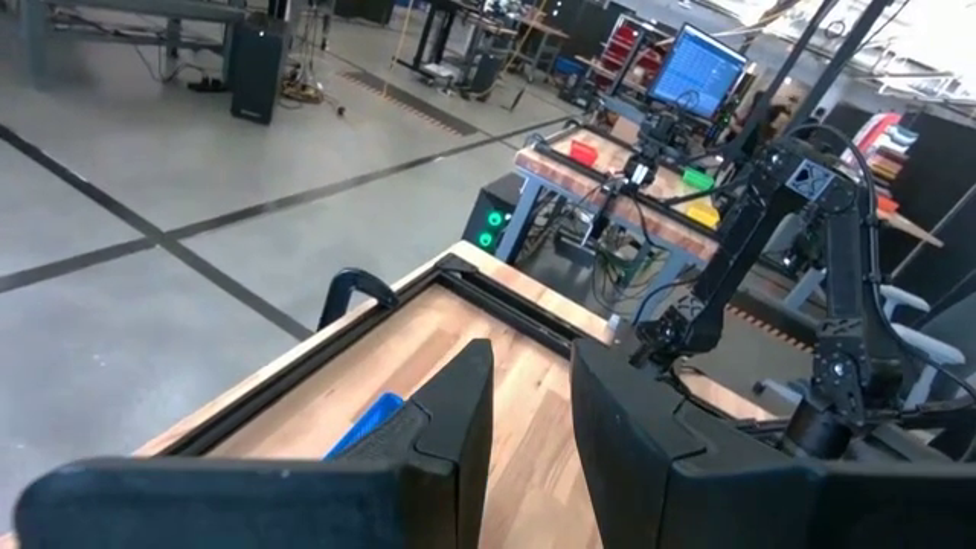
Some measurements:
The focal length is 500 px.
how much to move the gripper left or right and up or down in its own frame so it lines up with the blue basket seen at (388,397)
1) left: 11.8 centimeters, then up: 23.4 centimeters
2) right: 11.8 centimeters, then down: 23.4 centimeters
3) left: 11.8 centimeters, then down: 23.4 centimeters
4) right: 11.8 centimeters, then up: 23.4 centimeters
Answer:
3)
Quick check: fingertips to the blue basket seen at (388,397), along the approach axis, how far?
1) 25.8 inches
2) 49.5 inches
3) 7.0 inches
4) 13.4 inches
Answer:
4)
